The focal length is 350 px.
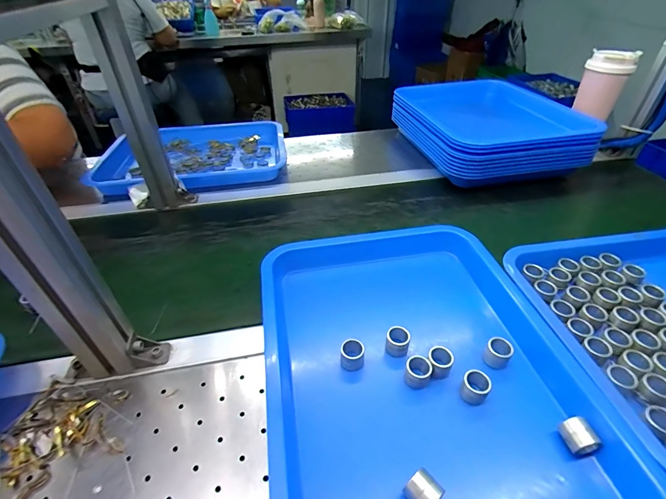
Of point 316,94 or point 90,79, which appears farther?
point 316,94

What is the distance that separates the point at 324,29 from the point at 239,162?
5.905 feet

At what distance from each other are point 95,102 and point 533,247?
2.060 metres

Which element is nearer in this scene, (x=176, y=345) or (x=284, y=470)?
(x=284, y=470)

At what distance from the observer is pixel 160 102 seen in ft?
5.811

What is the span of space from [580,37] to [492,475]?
8.785ft

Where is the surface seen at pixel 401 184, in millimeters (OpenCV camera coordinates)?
(132, -125, 672)

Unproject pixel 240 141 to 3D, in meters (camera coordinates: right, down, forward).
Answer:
(-0.213, -0.248, 0.807)

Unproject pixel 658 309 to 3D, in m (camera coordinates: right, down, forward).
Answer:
(0.378, 0.070, 0.406)

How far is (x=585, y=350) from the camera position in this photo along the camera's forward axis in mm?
362

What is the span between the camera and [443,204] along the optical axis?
0.629 m

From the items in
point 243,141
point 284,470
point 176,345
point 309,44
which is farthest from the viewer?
point 309,44

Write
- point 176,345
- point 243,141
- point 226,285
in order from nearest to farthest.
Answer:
point 176,345
point 226,285
point 243,141

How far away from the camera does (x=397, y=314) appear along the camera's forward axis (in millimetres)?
502

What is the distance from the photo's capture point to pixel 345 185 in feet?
2.226

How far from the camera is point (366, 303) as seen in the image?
50.6cm

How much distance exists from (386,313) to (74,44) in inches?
77.95

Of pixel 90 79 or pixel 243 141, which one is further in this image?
pixel 90 79

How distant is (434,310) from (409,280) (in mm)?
55

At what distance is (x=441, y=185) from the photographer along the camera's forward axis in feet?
2.206

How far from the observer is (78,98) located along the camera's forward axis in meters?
1.840

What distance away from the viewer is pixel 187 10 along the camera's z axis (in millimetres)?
2025

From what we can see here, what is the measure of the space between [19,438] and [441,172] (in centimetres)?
71.7
